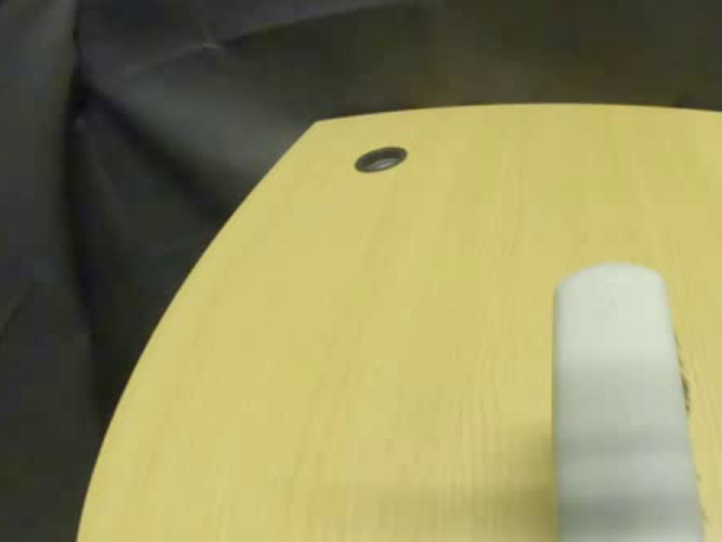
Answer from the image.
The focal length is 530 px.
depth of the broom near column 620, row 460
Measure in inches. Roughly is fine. 4 inches
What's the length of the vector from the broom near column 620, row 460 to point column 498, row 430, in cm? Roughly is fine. 18 centimeters
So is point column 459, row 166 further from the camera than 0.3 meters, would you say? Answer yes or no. Yes
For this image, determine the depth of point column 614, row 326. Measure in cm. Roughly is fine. 13 centimeters
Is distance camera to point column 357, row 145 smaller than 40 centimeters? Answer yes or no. No
